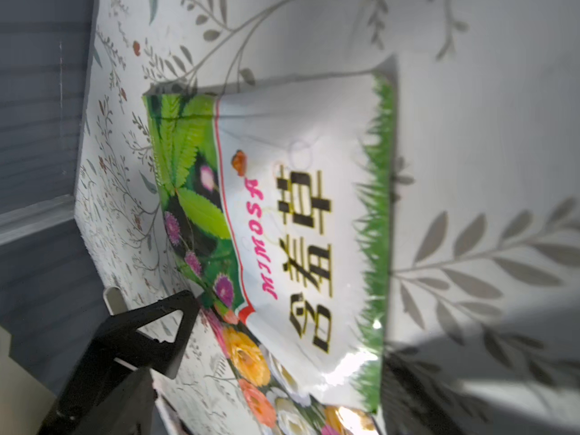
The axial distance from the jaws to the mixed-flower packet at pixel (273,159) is 3.3 centimetres.
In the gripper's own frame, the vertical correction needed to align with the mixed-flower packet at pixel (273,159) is 5.9 centimetres up.
